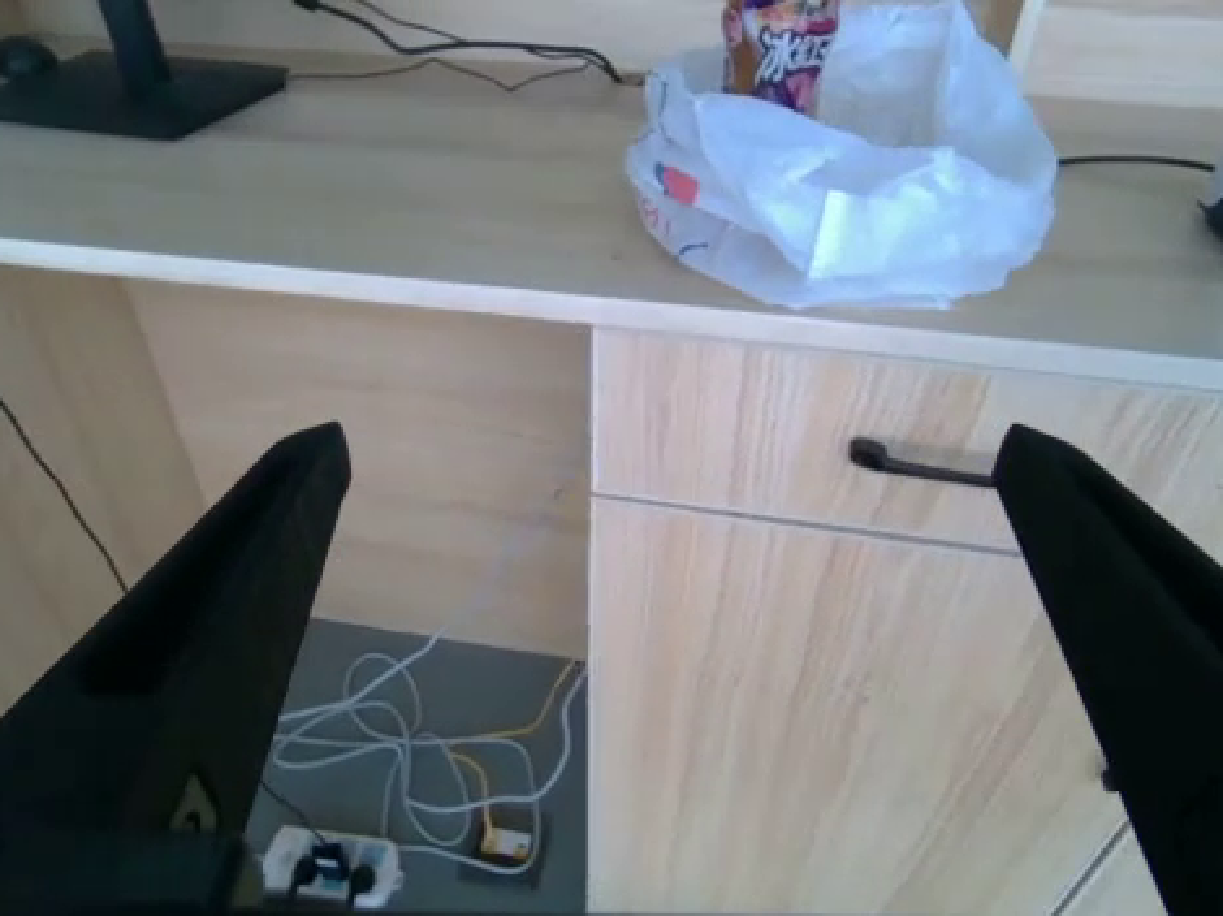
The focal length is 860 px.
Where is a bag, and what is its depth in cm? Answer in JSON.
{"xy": [878, 170], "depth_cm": 40.3}
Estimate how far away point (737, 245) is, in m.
0.466
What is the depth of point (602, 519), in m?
0.592
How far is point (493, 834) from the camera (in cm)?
118.9
